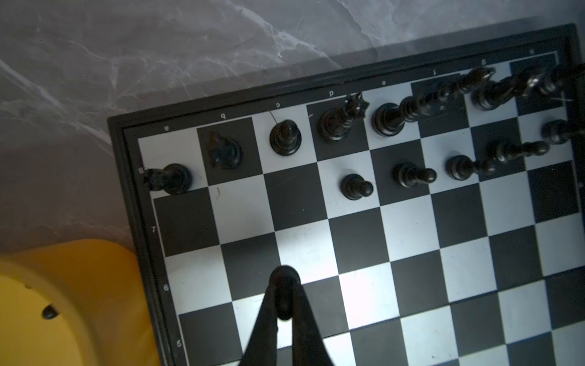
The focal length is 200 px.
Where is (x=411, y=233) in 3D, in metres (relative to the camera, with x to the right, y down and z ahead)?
(0.084, 0.034, 0.138)

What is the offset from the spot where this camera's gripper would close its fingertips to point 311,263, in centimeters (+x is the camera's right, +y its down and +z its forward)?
(1.7, 0.1, 4.1)

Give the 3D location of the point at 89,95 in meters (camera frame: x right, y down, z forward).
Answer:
(-0.140, -0.056, 0.146)

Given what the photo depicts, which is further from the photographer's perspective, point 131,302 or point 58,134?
point 58,134

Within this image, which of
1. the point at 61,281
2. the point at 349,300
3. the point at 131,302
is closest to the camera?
the point at 61,281

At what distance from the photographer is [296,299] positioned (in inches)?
3.22

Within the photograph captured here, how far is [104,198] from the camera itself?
14.7 centimetres

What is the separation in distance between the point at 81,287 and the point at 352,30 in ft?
0.713

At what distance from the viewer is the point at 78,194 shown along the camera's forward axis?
0.146 metres

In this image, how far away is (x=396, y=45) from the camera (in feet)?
0.512

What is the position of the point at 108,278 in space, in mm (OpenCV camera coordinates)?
(-96, 50, 110)

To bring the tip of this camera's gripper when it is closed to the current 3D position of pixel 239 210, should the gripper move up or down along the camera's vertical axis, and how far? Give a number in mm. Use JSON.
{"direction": "up", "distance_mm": 32}

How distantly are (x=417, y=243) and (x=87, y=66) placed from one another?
0.257 m

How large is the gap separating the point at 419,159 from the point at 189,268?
0.540 feet

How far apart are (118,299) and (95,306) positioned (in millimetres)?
15

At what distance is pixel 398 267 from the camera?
0.138 metres

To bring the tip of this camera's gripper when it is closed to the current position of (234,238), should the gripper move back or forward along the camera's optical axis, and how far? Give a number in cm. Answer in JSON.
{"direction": "forward", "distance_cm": 3.8}

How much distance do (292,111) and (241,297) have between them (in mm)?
117

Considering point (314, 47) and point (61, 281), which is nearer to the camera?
point (61, 281)

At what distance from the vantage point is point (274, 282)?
0.097m

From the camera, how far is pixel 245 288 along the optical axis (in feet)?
0.437

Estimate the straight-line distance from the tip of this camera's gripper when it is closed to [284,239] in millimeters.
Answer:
42

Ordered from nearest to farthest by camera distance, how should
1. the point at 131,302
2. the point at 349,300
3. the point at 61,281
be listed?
the point at 61,281 < the point at 131,302 < the point at 349,300

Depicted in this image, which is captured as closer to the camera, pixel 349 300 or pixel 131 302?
pixel 131 302

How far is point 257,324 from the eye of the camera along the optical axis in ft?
0.230

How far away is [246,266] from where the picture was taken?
0.133 metres
